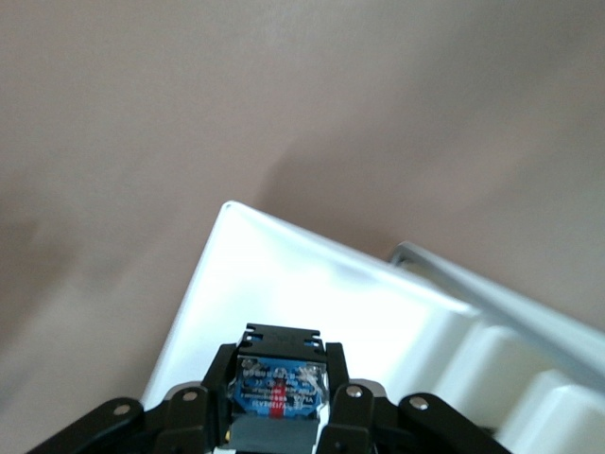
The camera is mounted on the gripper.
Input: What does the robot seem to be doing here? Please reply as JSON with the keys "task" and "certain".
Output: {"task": "positioning the gripper over or near a white plastic container", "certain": false}
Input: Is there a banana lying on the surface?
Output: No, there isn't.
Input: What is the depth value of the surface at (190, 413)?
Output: Roughly 4.2 inches.
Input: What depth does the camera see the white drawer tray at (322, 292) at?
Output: Roughly 13.6 inches.
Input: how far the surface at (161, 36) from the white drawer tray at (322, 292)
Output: Roughly 10.4 inches.
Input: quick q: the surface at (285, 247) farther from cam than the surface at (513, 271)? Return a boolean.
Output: False
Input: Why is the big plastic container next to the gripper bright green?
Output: It isn't green; the container is white.
